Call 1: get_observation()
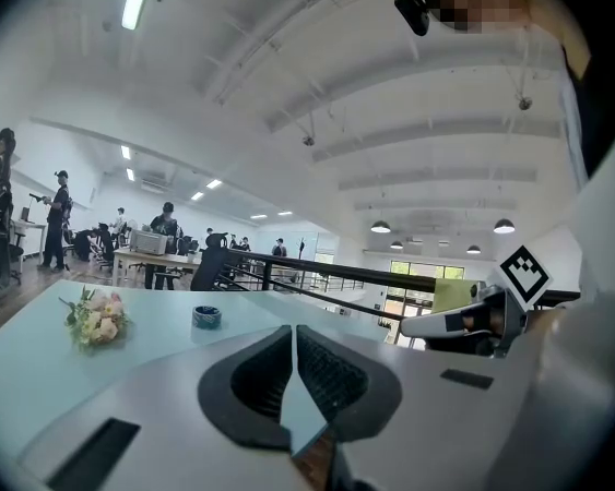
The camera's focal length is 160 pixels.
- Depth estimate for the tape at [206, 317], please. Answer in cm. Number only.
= 40
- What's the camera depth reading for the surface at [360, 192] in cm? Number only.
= 511
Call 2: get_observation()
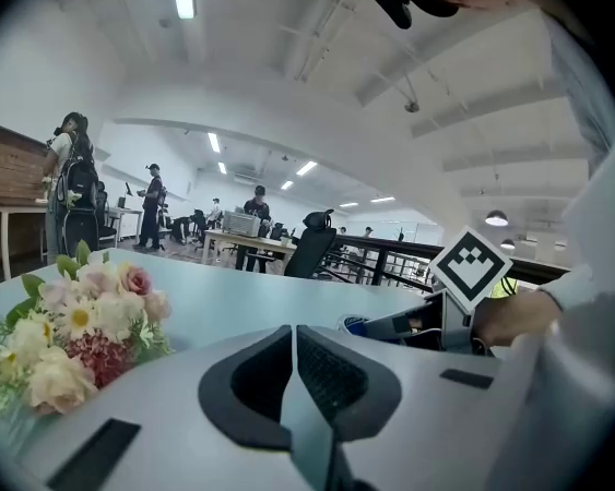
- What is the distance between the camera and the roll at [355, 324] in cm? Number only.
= 20
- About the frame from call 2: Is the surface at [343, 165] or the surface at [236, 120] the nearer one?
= surface at [236, 120]
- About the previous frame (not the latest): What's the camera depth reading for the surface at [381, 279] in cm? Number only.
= 90
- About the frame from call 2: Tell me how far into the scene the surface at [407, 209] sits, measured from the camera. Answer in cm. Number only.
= 458
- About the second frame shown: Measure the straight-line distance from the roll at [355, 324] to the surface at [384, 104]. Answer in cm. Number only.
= 369
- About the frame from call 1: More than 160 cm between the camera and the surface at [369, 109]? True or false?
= true
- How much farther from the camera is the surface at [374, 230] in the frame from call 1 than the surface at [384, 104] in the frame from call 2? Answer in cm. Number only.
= 179
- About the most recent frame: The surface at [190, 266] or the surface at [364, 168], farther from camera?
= surface at [364, 168]
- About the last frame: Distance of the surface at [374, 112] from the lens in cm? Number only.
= 261
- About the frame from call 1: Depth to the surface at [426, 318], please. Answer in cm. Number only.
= 16
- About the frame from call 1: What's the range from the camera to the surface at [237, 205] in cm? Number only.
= 507
